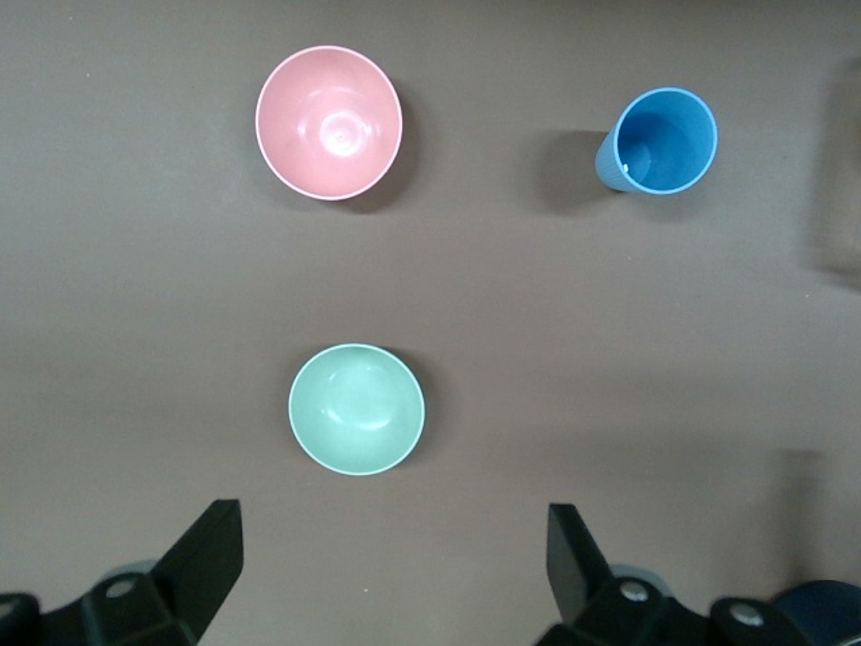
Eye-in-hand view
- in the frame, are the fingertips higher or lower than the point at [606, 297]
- lower
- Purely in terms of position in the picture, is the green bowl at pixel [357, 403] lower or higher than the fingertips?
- higher
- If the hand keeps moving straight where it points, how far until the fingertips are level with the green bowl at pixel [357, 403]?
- approximately 395 millimeters
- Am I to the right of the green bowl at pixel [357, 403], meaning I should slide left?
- yes
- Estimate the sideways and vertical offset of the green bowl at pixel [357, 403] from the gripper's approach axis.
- 68 millimeters to the left, 71 millimeters down
